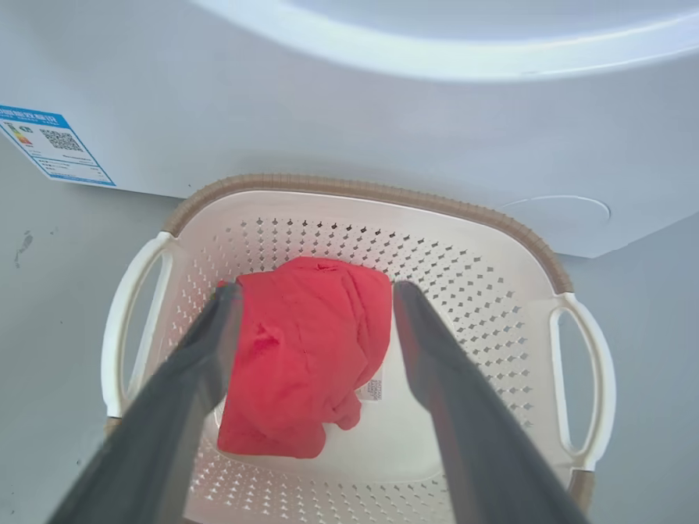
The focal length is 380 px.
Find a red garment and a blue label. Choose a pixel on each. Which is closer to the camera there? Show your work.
Red garment: at (305, 351), depth: about 29.0 cm
Blue label: at (47, 145), depth: about 33.7 cm
Compare the depths: 29.0 < 33.7
Closer to the camera: red garment
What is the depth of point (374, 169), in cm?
31.1
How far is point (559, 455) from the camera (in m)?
0.245
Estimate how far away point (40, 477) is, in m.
0.328
